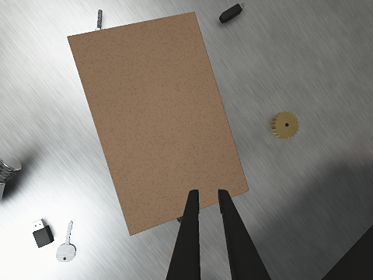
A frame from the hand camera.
- front-most of the bolt near (98,20), pixel (337,5): the bolt near (98,20)
- the plug near (232,13) depth: 0.323 metres
- farther object (the USB stick near (42,233) | the box near (157,117)): the USB stick
- real distance the USB stick near (42,233) to pixel (95,13): 0.323 metres
- depth excess of the gear near (285,125) over the key near (66,247): 0.049 metres
- lens-to-pixel (80,230) distance: 0.289 metres
- depth order pixel (350,268) vs pixel (95,13) - farther: pixel (350,268)
